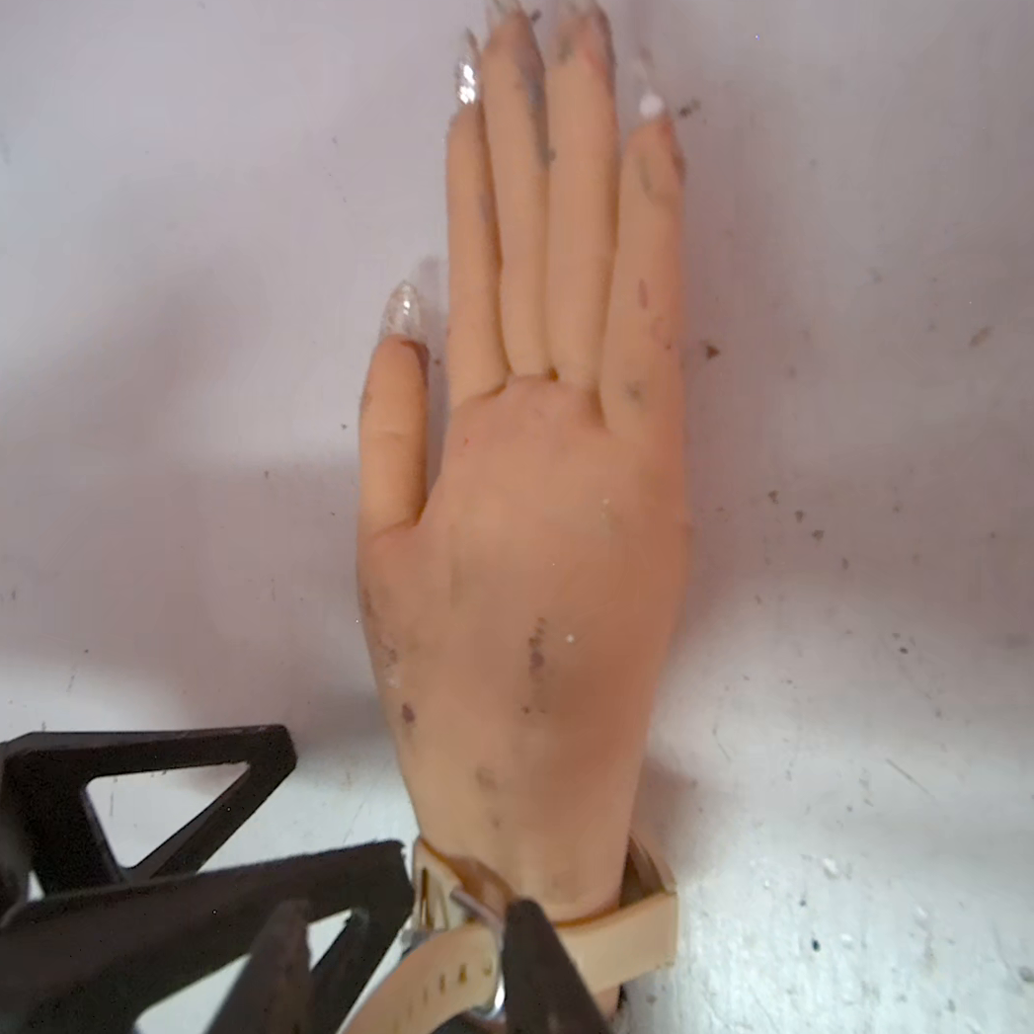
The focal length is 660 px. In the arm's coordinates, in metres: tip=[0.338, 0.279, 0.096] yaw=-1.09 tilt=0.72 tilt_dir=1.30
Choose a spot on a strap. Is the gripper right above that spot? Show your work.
Strap: pixel (623, 934)
Spot straight below the gripper: (553, 831)
Offset right in the image ~ 0.012 m
Offset up in the image ~ -0.021 m
Image right, in the arm's axes = (cos(yaw), sin(yaw)) = (cos(-1.09), sin(-1.09)) = (0.462, -0.887)
Image up, in the arm's axes = (-sin(yaw), cos(yaw)) = (0.887, 0.462)
Move = offset right * image right + offset up * image up = 0.012 * (0.462, -0.887) + (-0.021) * (0.887, 0.462) = (-0.013, -0.020) m
Goal = tip + move = (0.338, 0.279) + (-0.013, -0.020) = (0.325, 0.259) m
Distance to move = sqrt((-0.013)**2 + (-0.020)**2) = 0.024 m
Lined up (within 0.02 m)? 0.024 >= 0.02, so no
